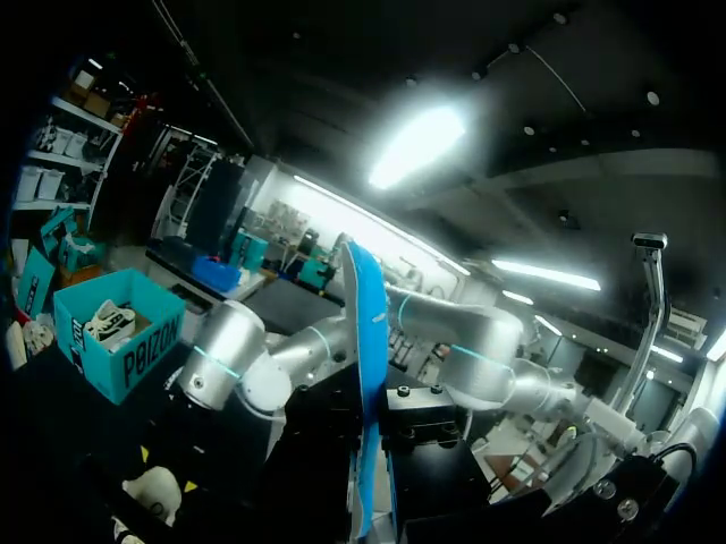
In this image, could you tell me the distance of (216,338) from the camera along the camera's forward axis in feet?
1.088

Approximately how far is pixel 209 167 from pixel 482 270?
6590 mm

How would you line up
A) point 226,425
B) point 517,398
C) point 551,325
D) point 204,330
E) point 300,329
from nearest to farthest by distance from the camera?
point 204,330
point 517,398
point 226,425
point 300,329
point 551,325

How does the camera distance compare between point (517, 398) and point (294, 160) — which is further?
point (294, 160)

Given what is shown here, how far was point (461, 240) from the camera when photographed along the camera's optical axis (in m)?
5.798

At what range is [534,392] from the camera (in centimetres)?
38.8

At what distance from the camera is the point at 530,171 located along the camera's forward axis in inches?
81.70

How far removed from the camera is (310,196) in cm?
541.8

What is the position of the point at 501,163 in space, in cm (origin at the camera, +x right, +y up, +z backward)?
(172.5, 151.1, -252.8)

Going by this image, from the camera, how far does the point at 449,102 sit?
2012mm

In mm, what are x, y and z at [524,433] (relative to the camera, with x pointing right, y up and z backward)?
(2581, -2580, -2748)

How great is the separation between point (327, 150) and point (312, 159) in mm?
863

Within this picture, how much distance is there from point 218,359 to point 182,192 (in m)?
4.976

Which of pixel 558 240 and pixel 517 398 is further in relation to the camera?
pixel 558 240

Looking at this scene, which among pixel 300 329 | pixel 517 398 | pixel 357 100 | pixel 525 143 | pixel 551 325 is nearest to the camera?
pixel 517 398

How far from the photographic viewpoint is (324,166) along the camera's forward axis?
5239mm

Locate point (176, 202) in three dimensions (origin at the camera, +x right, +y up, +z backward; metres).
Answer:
(-3.786, 1.505, -3.363)

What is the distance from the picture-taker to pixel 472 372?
0.357 meters

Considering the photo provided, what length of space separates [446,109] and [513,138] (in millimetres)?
840

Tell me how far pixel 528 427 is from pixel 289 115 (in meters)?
7.104

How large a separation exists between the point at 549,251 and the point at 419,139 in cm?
340.6

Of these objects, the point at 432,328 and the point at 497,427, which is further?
the point at 497,427

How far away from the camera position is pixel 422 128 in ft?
7.357
